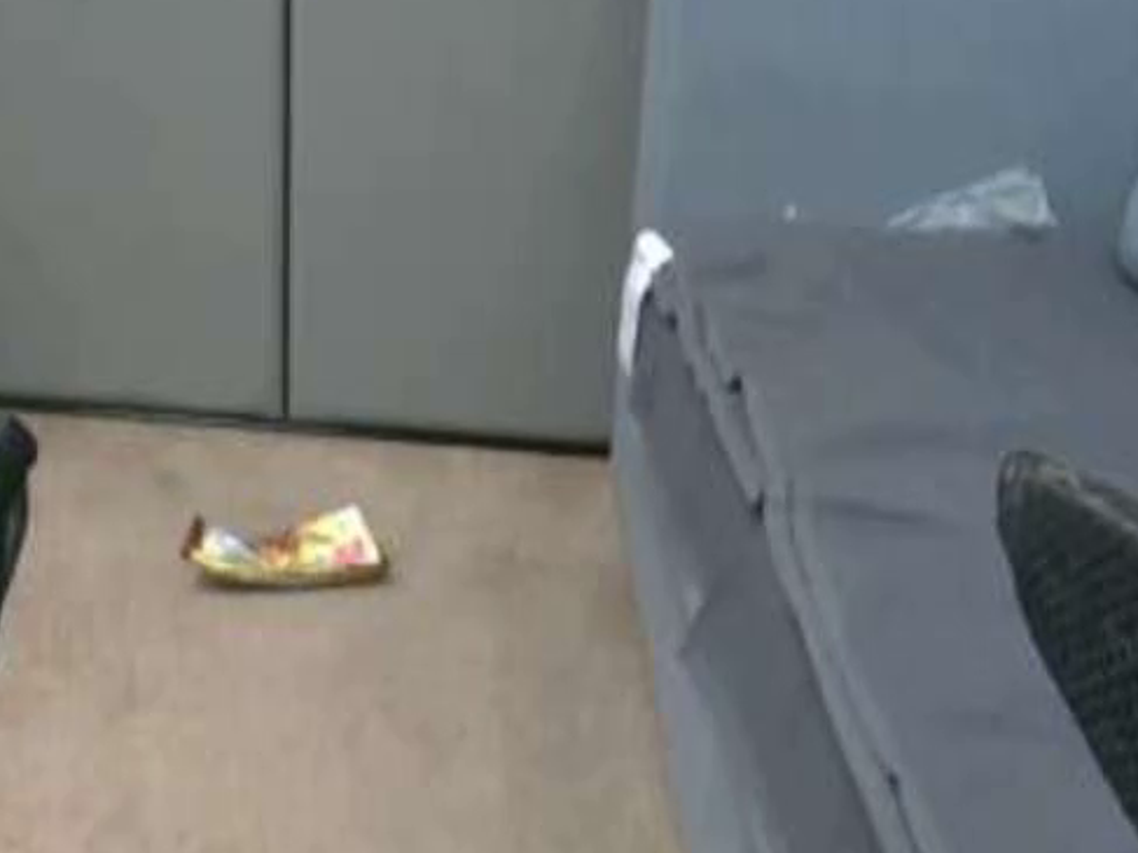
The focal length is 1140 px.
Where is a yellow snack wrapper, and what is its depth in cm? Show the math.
Location: (332, 550)
Opposite edges: (183, 558), (376, 543)
Apparent size = sqrt((376 - 183)**2 + (558 - 543)**2) = 194 px
Physical size ~ 19.0 cm
Distance from the camera = focal length * physical size / apparent size = 1140 * 19.0 / 194 = 111.6 cm
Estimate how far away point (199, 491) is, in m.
1.26
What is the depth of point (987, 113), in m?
1.07
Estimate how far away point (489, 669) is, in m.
1.03
